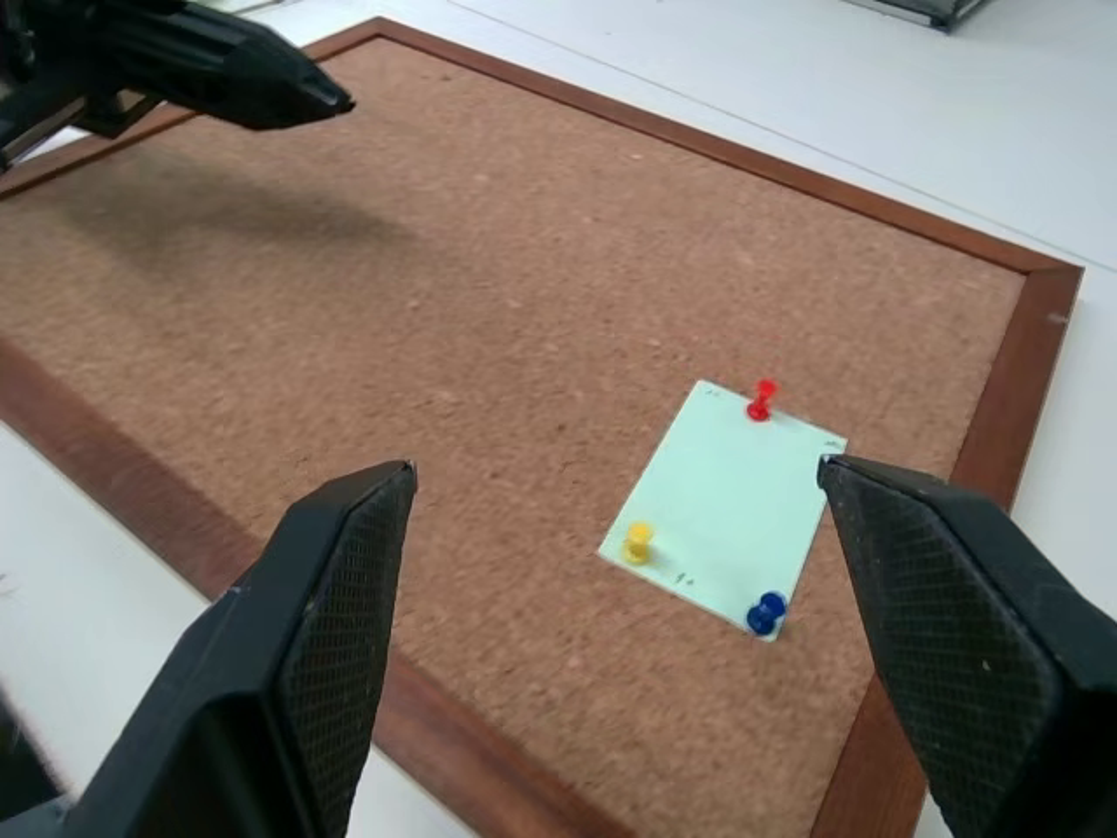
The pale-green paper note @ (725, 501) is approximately 0.051m in width.
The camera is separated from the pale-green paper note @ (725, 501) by 0.200m.
